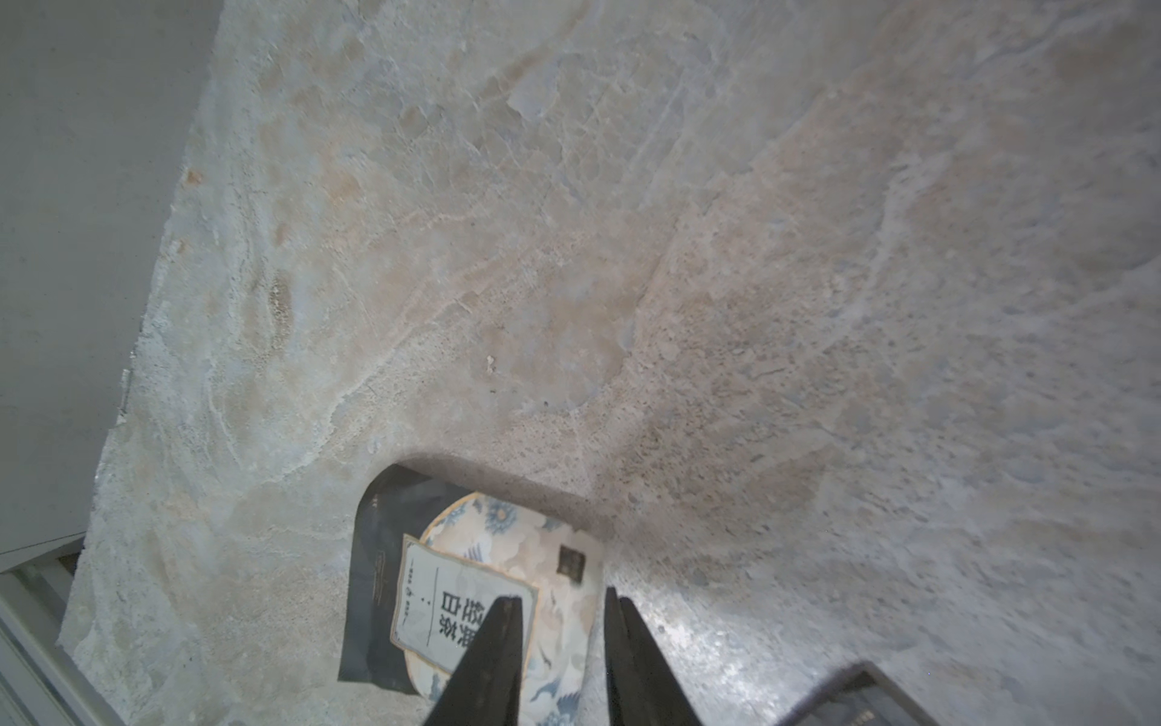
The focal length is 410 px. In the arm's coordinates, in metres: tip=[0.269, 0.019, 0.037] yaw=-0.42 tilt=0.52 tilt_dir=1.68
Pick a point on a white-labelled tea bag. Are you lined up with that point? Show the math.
White-labelled tea bag: pixel (465, 584)
Spot straight below the gripper: (587, 564)
Offset right in the image ≈ -0.036 m
Offset up in the image ≈ -0.008 m
Image right, in the arm's axes = (cos(yaw), sin(yaw)) = (cos(-0.42), sin(-0.42)) = (0.913, -0.408)
Image up, in the arm's axes = (-sin(yaw), cos(yaw)) = (0.408, 0.913)
Move = offset right · image right + offset up · image up = -0.036 · (0.913, -0.408) + (-0.008) · (0.408, 0.913) = (-0.036, 0.007) m
New position = tip + move = (0.269, 0.019) + (-0.036, 0.007) = (0.233, 0.026) m
Distance to move = √((-0.036)² + 0.007²) = 0.037 m
Lined up (within 0.02 m)? 0.037 ≥ 0.02, so no
